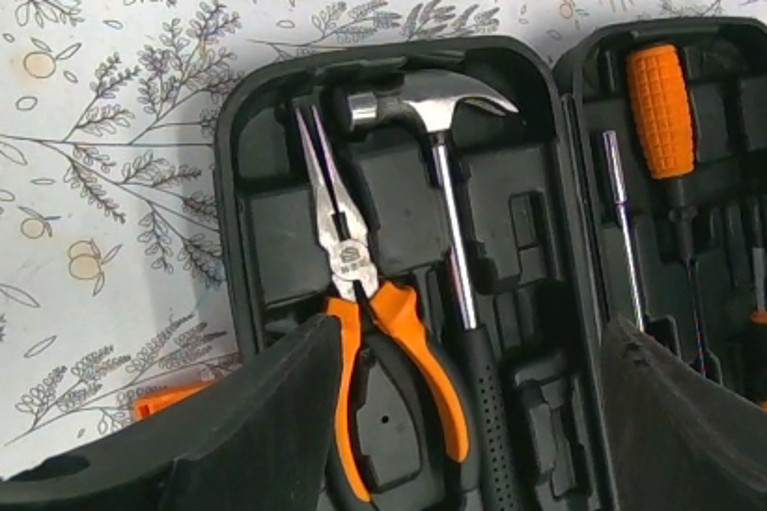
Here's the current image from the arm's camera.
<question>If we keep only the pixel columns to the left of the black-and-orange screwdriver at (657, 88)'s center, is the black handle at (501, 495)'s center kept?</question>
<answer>yes</answer>
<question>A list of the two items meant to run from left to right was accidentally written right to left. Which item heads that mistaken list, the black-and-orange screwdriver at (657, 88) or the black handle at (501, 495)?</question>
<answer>the black-and-orange screwdriver</answer>
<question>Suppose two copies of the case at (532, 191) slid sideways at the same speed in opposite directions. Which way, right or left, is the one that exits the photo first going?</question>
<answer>right</answer>
